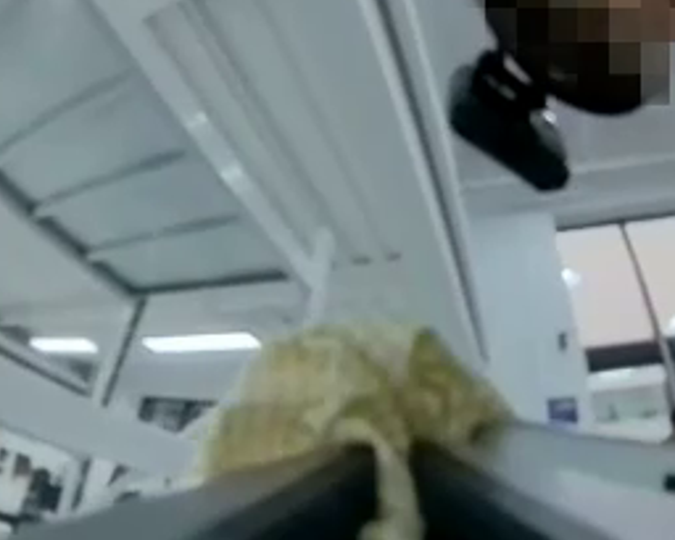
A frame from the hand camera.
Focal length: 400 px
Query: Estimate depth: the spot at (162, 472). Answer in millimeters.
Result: about 438 mm
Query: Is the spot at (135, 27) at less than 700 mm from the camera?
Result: yes
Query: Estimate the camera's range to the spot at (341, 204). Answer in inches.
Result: about 87.2 in
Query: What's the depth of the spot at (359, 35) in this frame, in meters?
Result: about 1.146 m
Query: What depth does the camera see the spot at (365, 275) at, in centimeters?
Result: about 259.2 cm
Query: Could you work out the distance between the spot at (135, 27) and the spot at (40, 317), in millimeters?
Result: about 4796 mm
